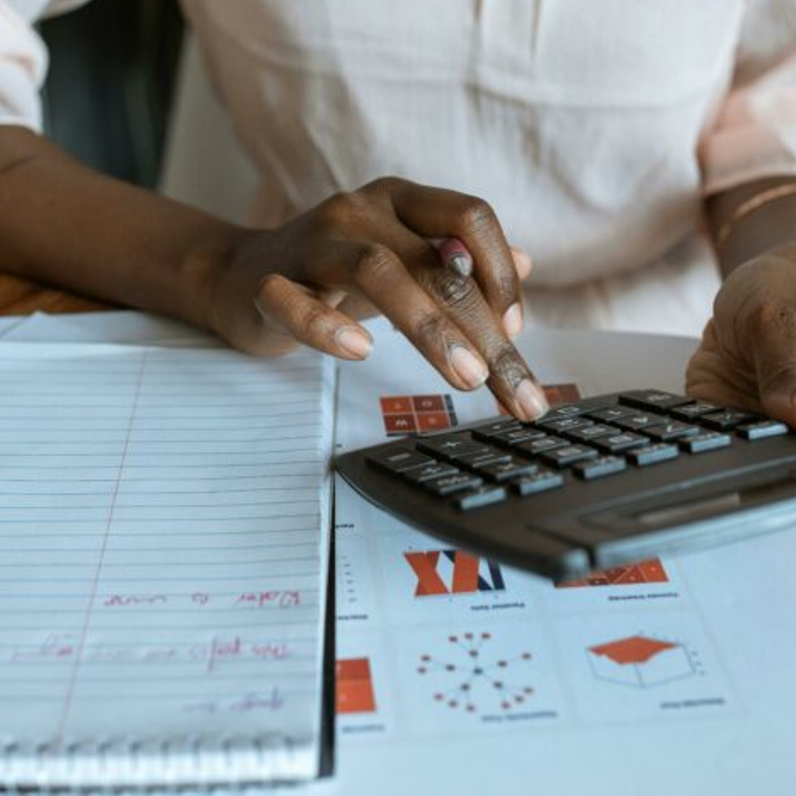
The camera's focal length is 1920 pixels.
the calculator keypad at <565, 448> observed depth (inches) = 18.2
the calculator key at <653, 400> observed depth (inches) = 19.7
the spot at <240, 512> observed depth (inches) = 18.7
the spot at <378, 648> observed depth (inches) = 17.0
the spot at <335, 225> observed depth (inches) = 21.2
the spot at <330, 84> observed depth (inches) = 27.1
